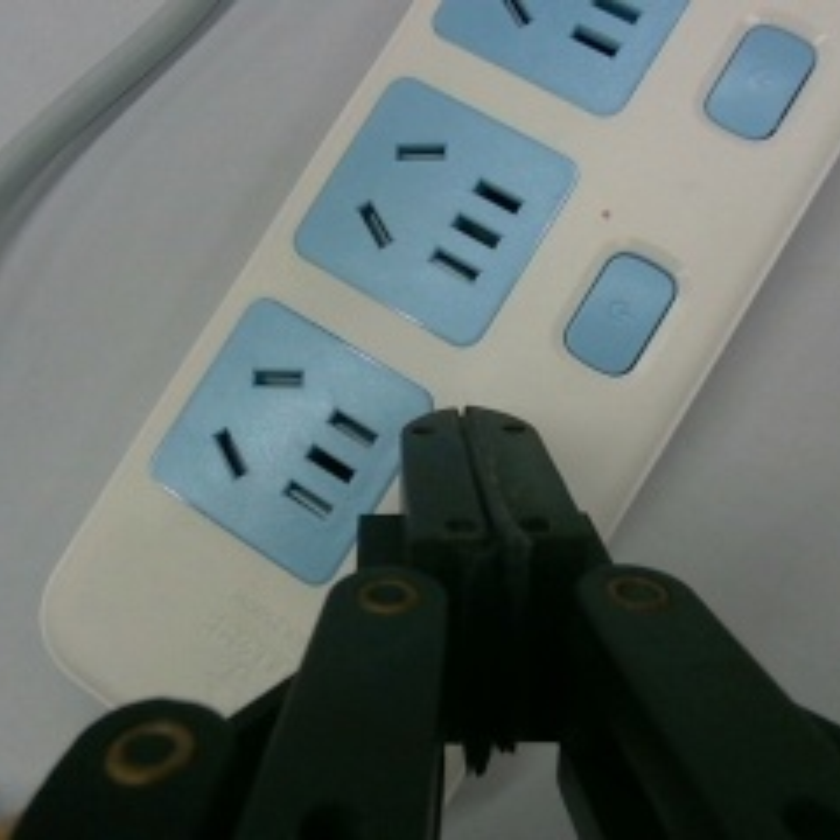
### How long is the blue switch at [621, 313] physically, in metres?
I'd guess 0.018 metres.

